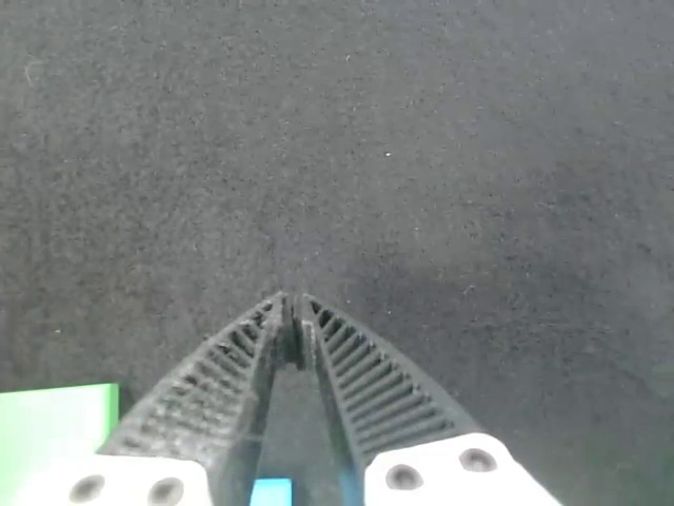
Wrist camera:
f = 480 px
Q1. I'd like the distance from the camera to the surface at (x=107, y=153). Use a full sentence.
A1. The distance between the lens and the surface at (x=107, y=153) is 186 mm.

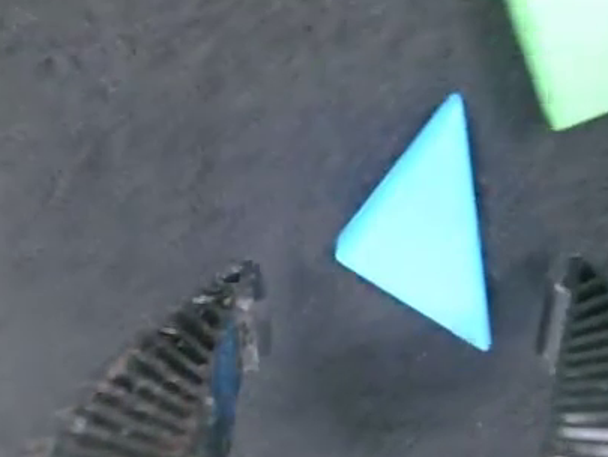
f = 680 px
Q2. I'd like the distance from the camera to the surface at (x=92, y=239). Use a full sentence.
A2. The distance between the lens and the surface at (x=92, y=239) is 128 mm.

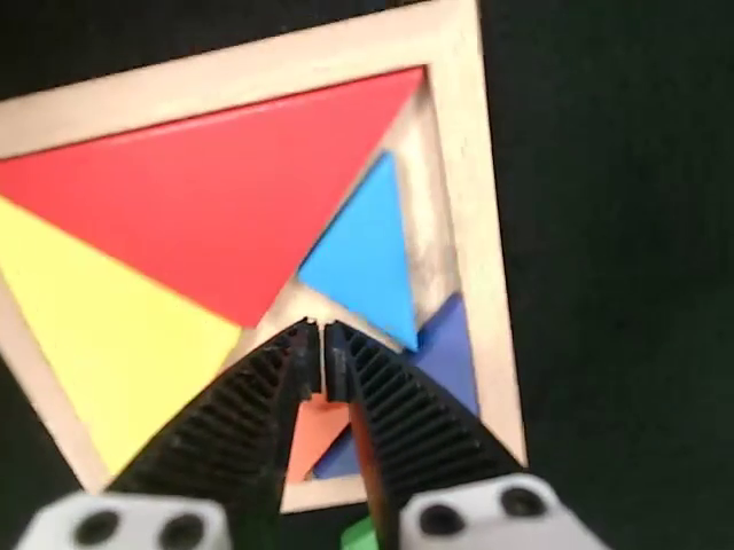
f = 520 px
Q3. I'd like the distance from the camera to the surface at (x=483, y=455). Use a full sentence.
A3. The distance between the lens and the surface at (x=483, y=455) is 90 mm.

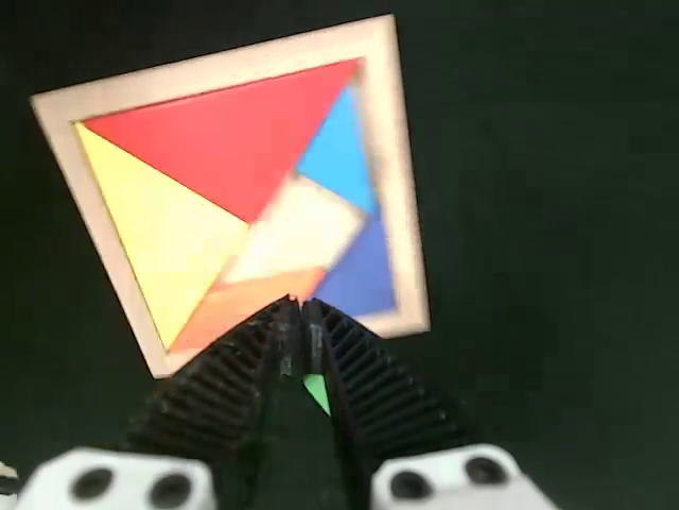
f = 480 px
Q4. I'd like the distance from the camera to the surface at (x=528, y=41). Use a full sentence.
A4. The distance between the lens and the surface at (x=528, y=41) is 179 mm.

